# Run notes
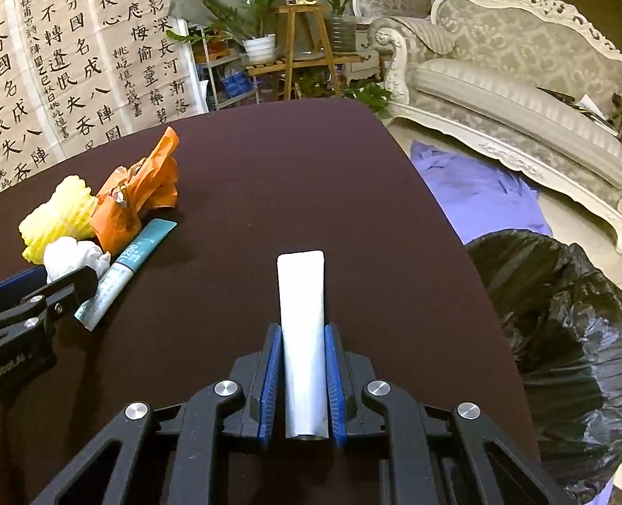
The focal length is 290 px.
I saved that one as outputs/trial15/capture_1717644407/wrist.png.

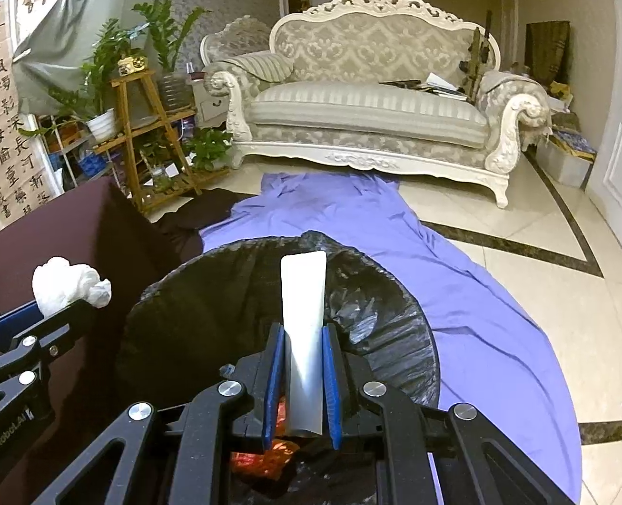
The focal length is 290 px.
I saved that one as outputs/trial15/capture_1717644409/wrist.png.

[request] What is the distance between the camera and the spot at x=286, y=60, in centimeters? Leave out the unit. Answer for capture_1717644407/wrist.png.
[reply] 109.8
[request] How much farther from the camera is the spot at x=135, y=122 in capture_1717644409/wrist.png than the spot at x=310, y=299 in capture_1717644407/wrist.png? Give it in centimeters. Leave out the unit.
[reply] 101.1
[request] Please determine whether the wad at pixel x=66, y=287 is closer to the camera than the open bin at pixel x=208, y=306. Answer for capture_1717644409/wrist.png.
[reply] Yes.
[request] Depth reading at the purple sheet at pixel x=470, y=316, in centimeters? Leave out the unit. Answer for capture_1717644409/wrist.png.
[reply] 83.6
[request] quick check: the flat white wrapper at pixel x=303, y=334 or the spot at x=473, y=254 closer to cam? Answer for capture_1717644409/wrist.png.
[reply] flat white wrapper at pixel x=303, y=334
